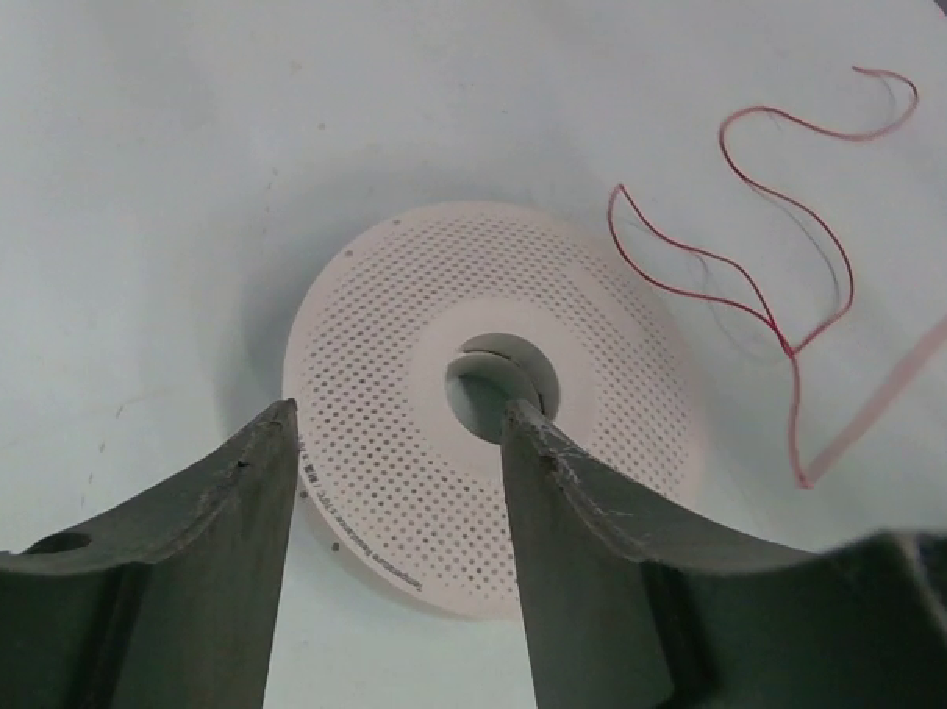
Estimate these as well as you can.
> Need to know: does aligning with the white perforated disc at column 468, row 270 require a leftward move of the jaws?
no
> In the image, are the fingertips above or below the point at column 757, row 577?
above
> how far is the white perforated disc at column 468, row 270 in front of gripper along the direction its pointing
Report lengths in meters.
0.153 m
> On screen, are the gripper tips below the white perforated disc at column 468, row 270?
yes
